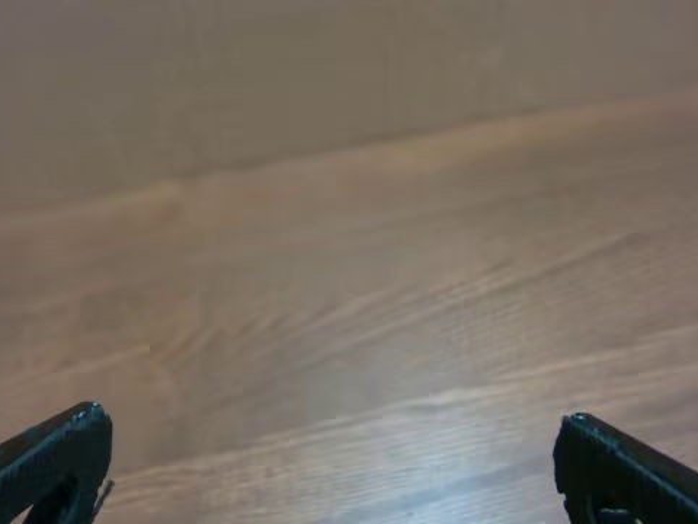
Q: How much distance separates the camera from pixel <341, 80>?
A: 23.0 in
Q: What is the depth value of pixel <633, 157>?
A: 24.2 in
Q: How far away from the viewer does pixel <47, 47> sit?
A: 18.6 in
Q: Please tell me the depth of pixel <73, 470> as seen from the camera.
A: 3.2 in
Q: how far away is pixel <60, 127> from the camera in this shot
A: 20.9 in
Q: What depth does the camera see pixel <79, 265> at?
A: 20.6 in
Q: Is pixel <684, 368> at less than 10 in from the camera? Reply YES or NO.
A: NO
